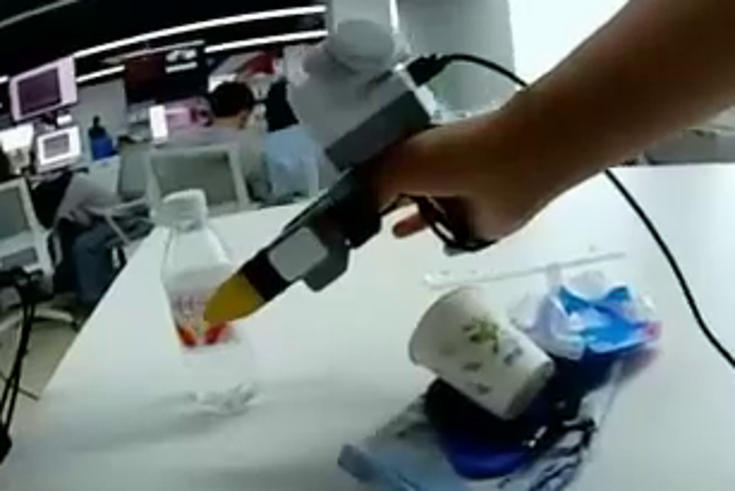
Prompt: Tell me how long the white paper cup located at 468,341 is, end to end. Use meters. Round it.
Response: It's 0.09 m long.

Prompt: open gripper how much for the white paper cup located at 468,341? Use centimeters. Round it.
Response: 6 cm, roughly.

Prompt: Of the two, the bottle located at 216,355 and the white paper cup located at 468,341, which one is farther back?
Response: The bottle, it's more distant.

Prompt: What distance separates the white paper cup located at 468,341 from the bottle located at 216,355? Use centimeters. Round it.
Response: About 19 cm apart.

